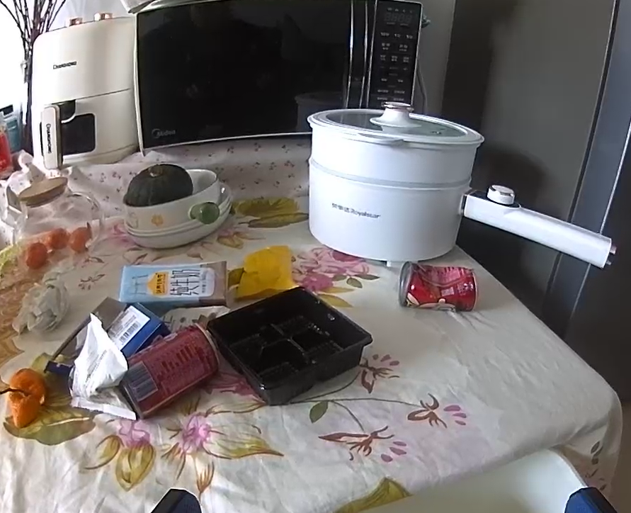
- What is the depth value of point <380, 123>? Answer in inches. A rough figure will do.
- Approx. 22 in
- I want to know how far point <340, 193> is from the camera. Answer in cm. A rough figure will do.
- Approx. 54 cm
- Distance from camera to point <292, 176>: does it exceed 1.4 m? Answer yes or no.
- No
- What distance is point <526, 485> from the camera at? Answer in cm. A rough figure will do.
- Approx. 37 cm
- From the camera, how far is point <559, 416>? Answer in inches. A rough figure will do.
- Approx. 13 in
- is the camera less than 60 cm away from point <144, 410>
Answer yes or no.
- Yes
